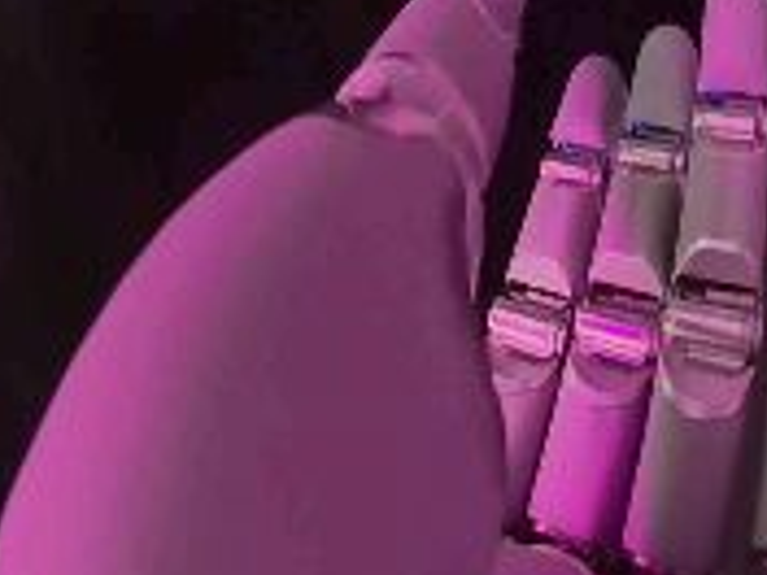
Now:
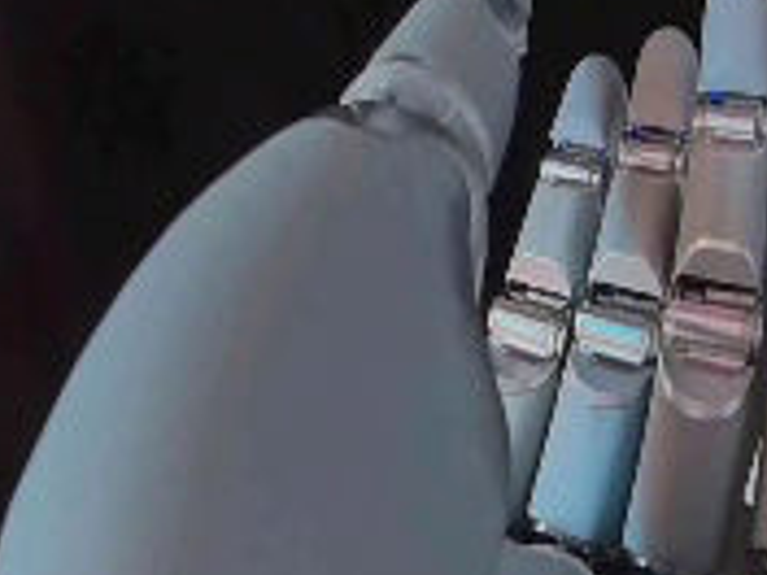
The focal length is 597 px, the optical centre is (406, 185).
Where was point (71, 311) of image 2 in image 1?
[95, 285]
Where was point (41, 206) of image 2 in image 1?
[67, 181]
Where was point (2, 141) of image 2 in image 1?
[29, 115]
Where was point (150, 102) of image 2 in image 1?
[179, 80]
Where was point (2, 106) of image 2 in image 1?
[29, 80]
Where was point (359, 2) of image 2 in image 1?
out of view
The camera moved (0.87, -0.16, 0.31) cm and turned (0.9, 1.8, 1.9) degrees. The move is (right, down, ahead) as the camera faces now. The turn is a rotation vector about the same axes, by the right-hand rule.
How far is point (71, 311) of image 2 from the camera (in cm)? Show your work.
Same point in image 1: (95, 285)
Lens distortion: too large to triangulate
Depth ≈ 61.8 cm
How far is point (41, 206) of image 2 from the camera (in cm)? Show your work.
Same point in image 1: (67, 181)
Lens distortion: too large to triangulate
Depth ≈ 65.0 cm
